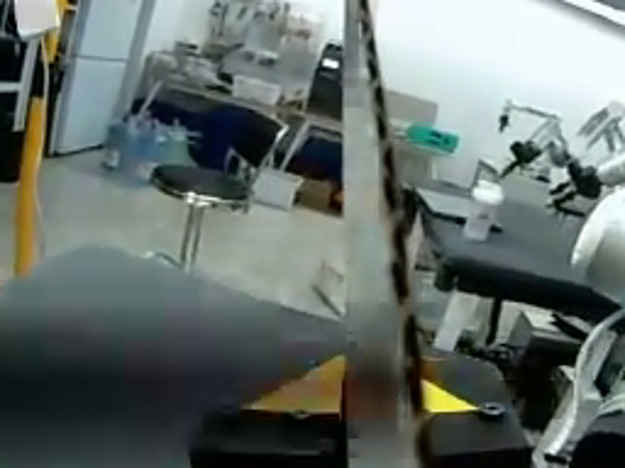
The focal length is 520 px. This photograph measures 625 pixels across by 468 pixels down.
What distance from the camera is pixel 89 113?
3977 millimetres

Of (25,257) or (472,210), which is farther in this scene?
(472,210)

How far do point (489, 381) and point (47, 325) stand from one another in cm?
57.6

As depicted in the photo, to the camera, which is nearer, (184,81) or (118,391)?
(118,391)

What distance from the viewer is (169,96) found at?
450.4cm

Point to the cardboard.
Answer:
[379, 86]

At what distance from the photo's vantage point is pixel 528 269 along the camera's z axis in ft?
4.249

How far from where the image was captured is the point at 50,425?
39.8cm

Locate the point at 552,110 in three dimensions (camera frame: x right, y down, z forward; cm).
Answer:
(226.7, -113.7, 439.9)

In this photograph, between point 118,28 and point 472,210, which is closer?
point 472,210

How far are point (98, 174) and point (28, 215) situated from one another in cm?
283.8

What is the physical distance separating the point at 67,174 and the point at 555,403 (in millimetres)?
3368

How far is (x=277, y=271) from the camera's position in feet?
9.341

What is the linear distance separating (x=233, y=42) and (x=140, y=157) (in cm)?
176.7

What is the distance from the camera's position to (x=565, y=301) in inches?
50.53

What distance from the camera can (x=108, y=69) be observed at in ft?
13.261

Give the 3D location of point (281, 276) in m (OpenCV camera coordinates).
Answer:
(-0.167, 0.233, 2.806)

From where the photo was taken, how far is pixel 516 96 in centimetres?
441.5
